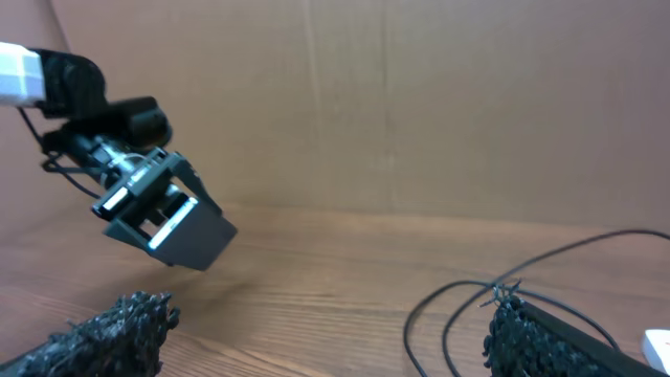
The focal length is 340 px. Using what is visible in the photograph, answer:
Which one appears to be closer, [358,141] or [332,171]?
[358,141]

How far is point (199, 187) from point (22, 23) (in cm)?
85.8

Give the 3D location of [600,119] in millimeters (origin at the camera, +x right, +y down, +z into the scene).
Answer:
(407, -102, 509)

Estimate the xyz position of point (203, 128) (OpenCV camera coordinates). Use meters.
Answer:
(-0.306, -0.140, 0.808)

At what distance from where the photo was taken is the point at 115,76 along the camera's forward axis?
85.1cm

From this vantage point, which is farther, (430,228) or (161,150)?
(430,228)

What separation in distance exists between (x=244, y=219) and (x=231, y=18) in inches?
16.48

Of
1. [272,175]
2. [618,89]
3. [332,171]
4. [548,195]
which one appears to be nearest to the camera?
[618,89]

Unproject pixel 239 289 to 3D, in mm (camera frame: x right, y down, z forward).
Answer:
(-147, 163, 539)

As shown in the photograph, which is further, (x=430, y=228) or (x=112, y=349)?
(x=430, y=228)

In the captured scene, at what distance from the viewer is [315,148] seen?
71.6 cm

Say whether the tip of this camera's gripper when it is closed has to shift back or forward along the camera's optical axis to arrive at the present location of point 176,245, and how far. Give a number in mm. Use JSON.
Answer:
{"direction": "forward", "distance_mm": 278}

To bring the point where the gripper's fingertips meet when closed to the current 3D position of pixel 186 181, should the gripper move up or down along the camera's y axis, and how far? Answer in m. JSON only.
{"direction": "up", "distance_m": 0.041}

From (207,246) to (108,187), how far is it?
133 mm

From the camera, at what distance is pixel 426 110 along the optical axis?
602 millimetres

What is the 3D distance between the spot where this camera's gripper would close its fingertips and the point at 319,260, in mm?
497

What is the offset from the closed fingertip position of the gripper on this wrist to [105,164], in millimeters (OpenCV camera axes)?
(-263, -60, 296)

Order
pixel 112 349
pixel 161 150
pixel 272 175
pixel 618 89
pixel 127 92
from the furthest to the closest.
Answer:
pixel 127 92, pixel 272 175, pixel 618 89, pixel 161 150, pixel 112 349

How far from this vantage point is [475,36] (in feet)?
1.733

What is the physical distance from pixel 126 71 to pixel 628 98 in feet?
3.318

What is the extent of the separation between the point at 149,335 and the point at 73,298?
639 millimetres

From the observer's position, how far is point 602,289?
17.39 inches

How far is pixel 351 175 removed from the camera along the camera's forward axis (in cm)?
70.9

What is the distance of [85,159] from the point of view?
0.394m

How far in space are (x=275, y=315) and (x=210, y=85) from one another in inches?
20.80

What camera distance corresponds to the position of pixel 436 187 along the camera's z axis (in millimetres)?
650

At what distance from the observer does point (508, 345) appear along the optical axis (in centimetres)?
8.8
